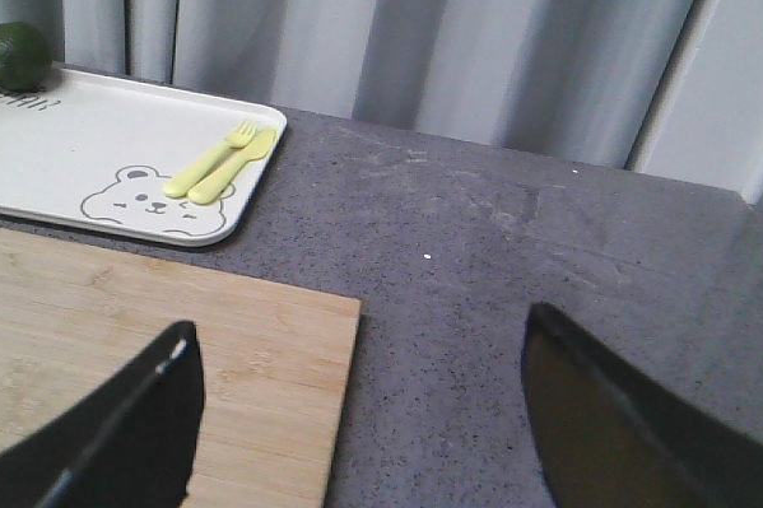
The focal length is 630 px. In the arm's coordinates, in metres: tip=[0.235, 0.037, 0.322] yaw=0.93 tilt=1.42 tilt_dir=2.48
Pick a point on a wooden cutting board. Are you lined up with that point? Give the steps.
Wooden cutting board: at (51, 313)
Going straight down, the gripper lands: below the picture
Gap right in the picture: about -0.170 m
Gap up in the picture: about 0.209 m
Picture right, in the arm's axes = (cos(yaw), sin(yaw)) = (cos(0.93), sin(0.93)) = (0.598, 0.802)
Picture up, in the arm's axes = (-sin(yaw), cos(yaw)) = (-0.802, 0.598)
Move = gap right * picture right + gap up * picture up = -0.170 * (0.598, 0.802) + 0.209 * (-0.802, 0.598) = (-0.269, -0.011) m
Target = tip + move = (0.235, 0.037) + (-0.269, -0.011) = (-0.034, 0.026) m
Length of the move = sqrt((-0.269)^2 + (-0.011)^2) = 0.269 m
Lined up (within 0.02 m)? 0.269 >= 0.02, so no
